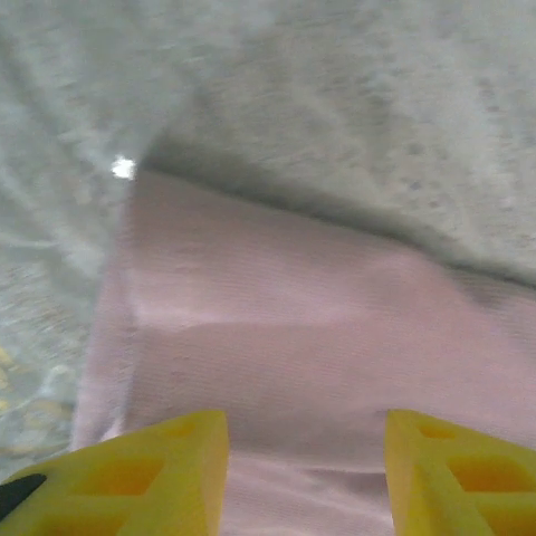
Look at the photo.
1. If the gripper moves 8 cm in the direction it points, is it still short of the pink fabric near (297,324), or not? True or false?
false
